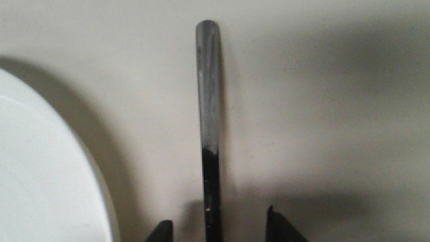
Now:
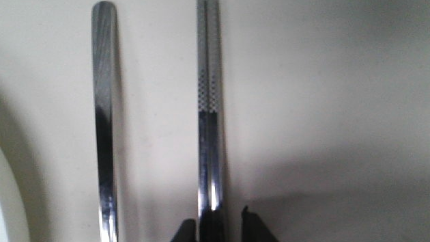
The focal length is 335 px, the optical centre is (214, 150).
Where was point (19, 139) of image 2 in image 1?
[111, 154]
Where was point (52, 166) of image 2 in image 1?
[145, 181]
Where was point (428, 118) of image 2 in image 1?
out of view
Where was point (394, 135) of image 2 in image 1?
out of view
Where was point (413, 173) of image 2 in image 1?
out of view
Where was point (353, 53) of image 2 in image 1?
out of view
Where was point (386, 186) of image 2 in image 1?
out of view
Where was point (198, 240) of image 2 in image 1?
on the gripper
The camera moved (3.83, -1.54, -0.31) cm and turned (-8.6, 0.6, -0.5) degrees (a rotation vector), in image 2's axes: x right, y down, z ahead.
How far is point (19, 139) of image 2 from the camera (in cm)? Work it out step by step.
Same point in image 1: (111, 154)
Lens distortion: small
Without the rotation = (111, 154) rotated by (8.6, -0.6, 0.5) degrees = (106, 102)
Shift in x = 106 - 19 = 87 px
Pixels from centre = 106 - 214 = -108 px
Depth = (focal length * move right - pixels from centre * move ahead) / shift = (335 * 3.83 - (-108) * (-0.31)) / 87 = (1283.05 - 33.48) / 87 = 1249.57 / 87 = 14.4 cm
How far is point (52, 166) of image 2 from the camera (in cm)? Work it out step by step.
Same point in image 1: (145, 181)
Lens distortion: small
Without the rotation = (145, 181) rotated by (8.6, -0.6, 0.5) degrees = (141, 130)
Shift in x = 141 - 52 = 89 px
Pixels from centre = 141 - 214 = -73 px
Depth = (focal length * move right - pixels from centre * move ahead) / shift = (335 * 3.83 - (-73) * (-0.31)) / 89 = (1283.05 - 22.63) / 89 = 1260.42 / 89 = 14.2 cm
